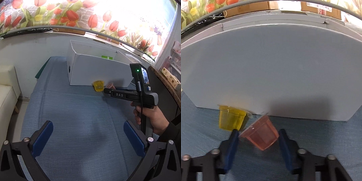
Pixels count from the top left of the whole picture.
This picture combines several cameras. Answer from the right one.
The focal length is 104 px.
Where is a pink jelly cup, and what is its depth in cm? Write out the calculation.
Pixel: (262, 135)
Endpoints: (251, 142), (273, 125)
Size in pixels = sqrt((273 - 251)**2 + (142 - 125)**2) = 28 px
Physical size ~ 3.1 cm
Distance from the camera = focal length * physical size / size in pixels = 104 * 3.1 / 28 = 11.5 cm
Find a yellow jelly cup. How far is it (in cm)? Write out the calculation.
Pixel: (231, 119)
Endpoints: (219, 116), (243, 122)
Size in pixels = sqrt((243 - 219)**2 + (122 - 116)**2) = 25 px
Physical size ~ 3.3 cm
Distance from the camera = focal length * physical size / size in pixels = 104 * 3.3 / 25 = 13.7 cm
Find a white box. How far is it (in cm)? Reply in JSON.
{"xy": [276, 73], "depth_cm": 8.4}
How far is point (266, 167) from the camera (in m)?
0.107
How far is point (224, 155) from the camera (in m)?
0.073
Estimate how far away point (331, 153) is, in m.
0.098
